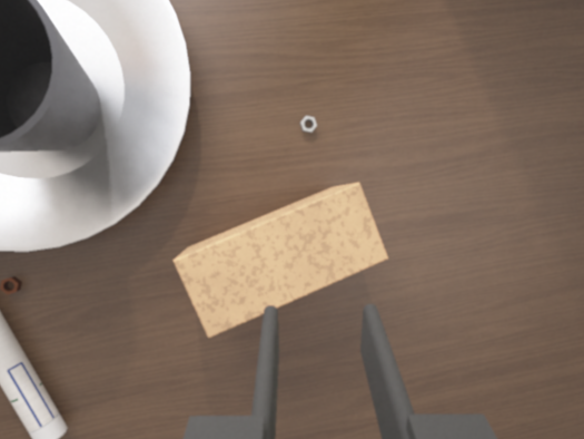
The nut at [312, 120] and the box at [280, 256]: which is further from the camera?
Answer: The nut
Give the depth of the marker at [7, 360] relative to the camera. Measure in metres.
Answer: Around 0.224 m
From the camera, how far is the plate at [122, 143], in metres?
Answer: Around 0.236 m
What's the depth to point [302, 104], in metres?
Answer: Around 0.259 m
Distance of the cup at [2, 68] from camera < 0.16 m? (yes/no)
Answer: No
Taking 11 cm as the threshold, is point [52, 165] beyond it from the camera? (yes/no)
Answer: Yes
